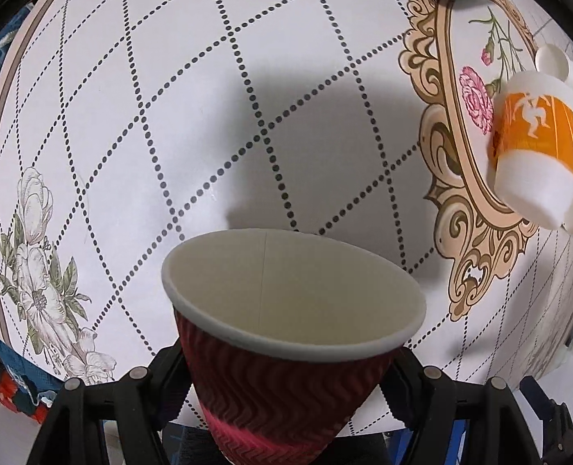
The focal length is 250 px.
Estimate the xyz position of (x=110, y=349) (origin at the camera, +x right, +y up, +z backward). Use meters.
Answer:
(-0.128, -0.081, -0.135)

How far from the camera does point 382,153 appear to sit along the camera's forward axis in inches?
4.91

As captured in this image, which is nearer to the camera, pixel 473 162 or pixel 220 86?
pixel 220 86

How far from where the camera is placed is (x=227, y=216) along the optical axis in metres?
0.125

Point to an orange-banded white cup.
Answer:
[535,148]

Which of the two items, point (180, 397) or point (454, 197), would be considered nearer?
point (180, 397)

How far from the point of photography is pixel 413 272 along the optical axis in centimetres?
14.1

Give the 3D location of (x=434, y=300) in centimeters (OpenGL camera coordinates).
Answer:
(10.3, -4.5, -14.8)

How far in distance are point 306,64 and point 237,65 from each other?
3.5 cm

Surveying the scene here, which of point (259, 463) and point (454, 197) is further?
point (454, 197)

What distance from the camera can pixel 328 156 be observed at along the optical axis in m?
0.123

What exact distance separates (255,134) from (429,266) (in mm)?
129

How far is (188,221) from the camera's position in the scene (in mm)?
123

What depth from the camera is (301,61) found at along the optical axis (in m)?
0.109

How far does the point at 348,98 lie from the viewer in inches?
4.58

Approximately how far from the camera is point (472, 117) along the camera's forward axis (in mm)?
124

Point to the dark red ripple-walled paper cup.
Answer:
(281, 344)

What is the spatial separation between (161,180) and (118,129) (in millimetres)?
42

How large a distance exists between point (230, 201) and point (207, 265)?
35 mm
